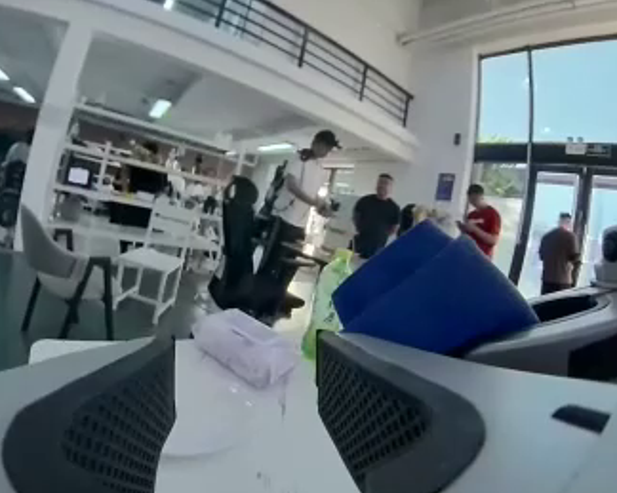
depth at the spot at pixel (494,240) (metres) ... 2.85
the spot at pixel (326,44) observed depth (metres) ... 3.73
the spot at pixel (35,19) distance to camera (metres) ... 1.40
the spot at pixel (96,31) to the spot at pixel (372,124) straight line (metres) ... 3.90
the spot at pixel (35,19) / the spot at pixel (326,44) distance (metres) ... 3.82
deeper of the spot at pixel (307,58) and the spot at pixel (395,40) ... spot at pixel (395,40)
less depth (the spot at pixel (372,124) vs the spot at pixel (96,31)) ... spot at pixel (96,31)
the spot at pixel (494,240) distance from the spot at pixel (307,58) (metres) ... 3.30
